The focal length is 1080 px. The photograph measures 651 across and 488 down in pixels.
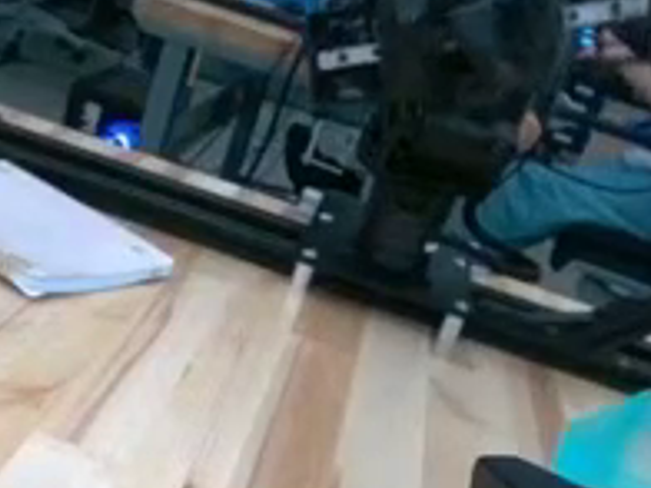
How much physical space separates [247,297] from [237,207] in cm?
13.8

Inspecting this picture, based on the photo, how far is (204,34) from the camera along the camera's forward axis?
6.783 ft

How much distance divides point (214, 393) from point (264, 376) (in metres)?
0.046

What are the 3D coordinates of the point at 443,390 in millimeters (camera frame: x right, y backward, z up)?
(69, -674, -90)

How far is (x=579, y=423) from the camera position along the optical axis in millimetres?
504

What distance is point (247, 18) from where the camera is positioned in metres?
2.144

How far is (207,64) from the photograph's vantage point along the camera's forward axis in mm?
2452

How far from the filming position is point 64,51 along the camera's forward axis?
473.6 cm

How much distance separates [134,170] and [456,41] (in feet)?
1.109

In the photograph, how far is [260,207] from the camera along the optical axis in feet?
2.771

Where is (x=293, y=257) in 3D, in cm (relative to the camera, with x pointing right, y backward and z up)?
(-2.5, -77.6, -1.0)

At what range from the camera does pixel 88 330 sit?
1.895ft

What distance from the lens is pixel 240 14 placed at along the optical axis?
2.157 m

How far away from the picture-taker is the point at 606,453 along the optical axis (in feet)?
1.648

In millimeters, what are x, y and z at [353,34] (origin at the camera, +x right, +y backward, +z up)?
(13, -631, 118)

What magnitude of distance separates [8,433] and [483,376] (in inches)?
13.87

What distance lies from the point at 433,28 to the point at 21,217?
0.279 m
